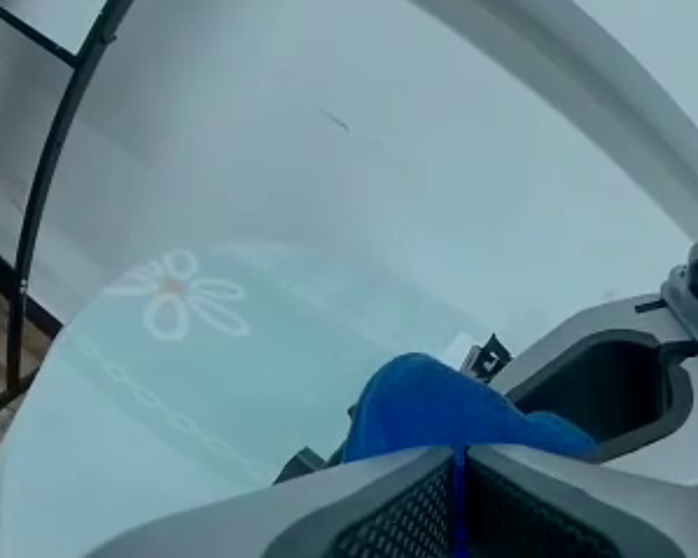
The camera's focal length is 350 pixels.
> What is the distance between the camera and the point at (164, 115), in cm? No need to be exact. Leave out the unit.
84
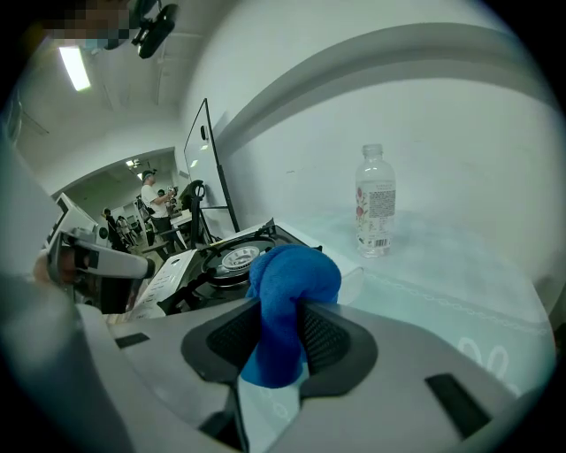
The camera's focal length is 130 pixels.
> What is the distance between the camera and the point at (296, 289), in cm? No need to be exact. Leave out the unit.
10
